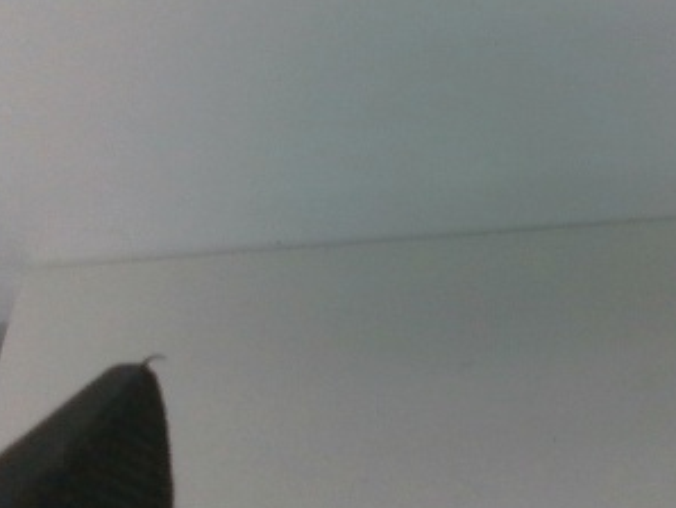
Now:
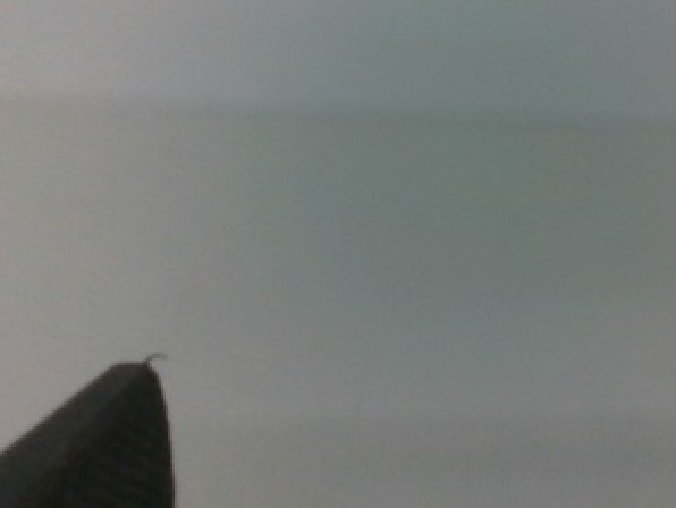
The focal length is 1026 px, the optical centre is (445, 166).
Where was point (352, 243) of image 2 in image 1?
[428, 386]
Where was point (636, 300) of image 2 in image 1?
[675, 428]
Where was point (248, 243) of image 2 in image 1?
[341, 396]
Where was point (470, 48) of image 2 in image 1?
[519, 174]
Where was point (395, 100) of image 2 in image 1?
[456, 220]
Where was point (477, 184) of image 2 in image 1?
[533, 303]
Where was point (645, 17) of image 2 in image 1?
out of view
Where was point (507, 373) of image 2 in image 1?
out of view
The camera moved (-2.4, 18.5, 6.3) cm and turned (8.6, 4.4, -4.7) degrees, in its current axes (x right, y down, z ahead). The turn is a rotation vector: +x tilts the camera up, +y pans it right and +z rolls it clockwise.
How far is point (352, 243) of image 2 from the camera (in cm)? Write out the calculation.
In image 1: (428, 386)
Lens distortion: small
Corrected for the turn = (428, 386) rotated by (-8.6, -4.4, 4.7) degrees = (321, 550)
Parallax in y = 550 - 243 = 307 px
Pixels from centre = 550 - 166 = 384 px
Depth = (focal length * move down - pixels from centre * move ahead) / parallax = (1026 * 18.5 - 384 * 6.3) / 307 = (18981 - 2419.2) / 307 = 16561.8 / 307 = 53.9 cm
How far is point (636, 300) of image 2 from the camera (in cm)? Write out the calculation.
In image 1: (675, 428)
Lens distortion: small
Corrected for the turn = (675, 428) rotated by (-8.6, -4.4, 4.7) degrees = (574, 611)
Parallax in y = 611 - 300 = 311 px
Pixels from centre = 611 - 166 = 445 px
Depth = (focal length * move down - pixels from centre * move ahead) / parallax = (1026 * 18.5 - 445 * 6.3) / 311 = (18981 - 2803.5) / 311 = 16177.5 / 311 = 52.0 cm
